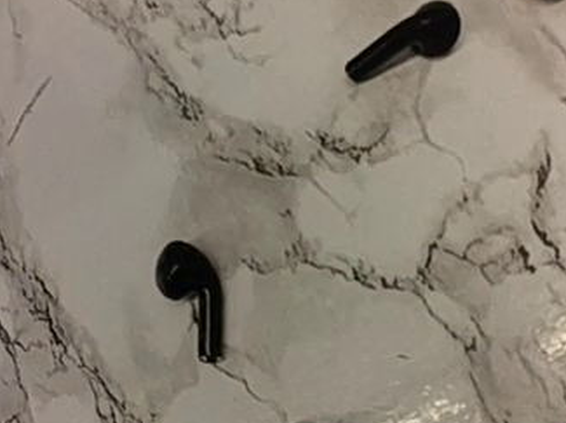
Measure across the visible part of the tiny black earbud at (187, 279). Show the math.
Real size ≈ 2.8 cm
Edges: (167, 246), (222, 337)
Apparent size = √((222 - 167)² + (337 - 246)²) = 106 px
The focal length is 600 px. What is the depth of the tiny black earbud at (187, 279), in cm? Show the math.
Distance from the camera = focal length · real size / apparent size = 600 · 2.8 / 106 = 15.8 cm
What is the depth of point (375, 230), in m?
0.147
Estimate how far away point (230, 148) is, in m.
0.165
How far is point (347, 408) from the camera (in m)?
0.141
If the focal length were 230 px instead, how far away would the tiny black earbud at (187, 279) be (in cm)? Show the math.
Distance from the camera = focal length · real size / apparent size = 230 · 2.8 / 106 = 6.1 cm
